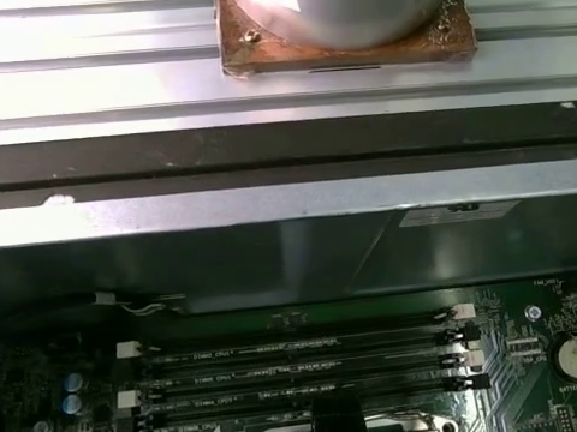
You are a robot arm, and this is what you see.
depth reading for the spot at pixel [511, 96]:
29.0cm
depth reading for the spot at pixel [226, 271]:
16.1cm
depth reading for the spot at pixel [242, 89]:
29.0cm
